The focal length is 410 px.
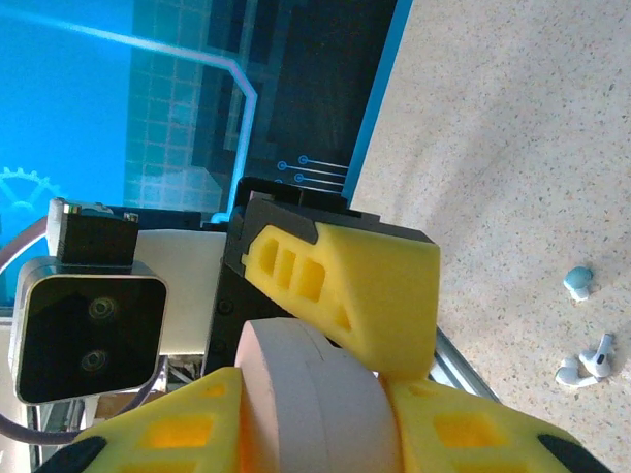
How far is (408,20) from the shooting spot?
64.4 cm

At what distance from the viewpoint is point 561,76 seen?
0.375m

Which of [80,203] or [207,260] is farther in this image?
[207,260]

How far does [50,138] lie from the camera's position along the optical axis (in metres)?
0.650

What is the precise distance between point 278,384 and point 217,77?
2.287 feet

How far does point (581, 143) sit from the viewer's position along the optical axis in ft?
1.148

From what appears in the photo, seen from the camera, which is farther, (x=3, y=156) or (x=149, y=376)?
(x=3, y=156)

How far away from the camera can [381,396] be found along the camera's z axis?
7.6 cm

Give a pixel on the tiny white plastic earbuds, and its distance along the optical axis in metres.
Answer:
(590,363), 0.313 metres

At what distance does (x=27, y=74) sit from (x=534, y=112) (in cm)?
69.4

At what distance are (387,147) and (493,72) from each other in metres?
0.224

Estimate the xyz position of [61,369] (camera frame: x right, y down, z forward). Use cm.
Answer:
(-7.8, 4.1, 12.2)

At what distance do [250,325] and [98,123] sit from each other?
69.9 centimetres

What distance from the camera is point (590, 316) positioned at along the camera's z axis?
32.7 centimetres

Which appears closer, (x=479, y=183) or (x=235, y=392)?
(x=235, y=392)

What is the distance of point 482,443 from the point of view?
0.070 metres

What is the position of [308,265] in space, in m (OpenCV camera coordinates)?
(-0.002, 0.007, 0.102)

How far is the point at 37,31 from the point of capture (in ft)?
1.922
